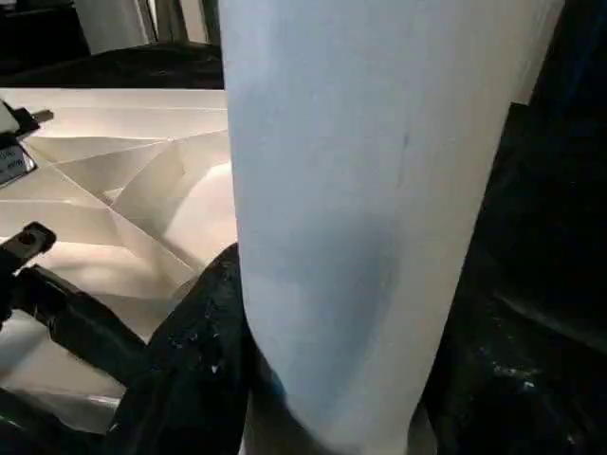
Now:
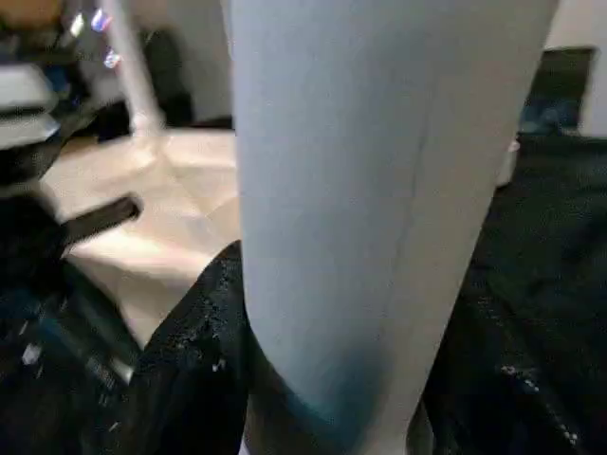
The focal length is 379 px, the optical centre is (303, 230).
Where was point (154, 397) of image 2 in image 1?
on the gripper
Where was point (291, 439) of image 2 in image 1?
on the gripper
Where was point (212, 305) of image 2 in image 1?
on the gripper
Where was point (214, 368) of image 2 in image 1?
on the gripper
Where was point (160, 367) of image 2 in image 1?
on the gripper
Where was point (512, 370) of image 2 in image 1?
on the gripper
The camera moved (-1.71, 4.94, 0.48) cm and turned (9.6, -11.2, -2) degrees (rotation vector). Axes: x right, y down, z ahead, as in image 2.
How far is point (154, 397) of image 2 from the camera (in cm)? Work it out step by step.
Match in image 1: it moves with the camera, so can't triangulate
Depth ≈ 5.4 cm
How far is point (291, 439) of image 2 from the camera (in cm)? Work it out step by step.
Match in image 1: it moves with the camera, so can't triangulate
Depth ≈ 7.3 cm
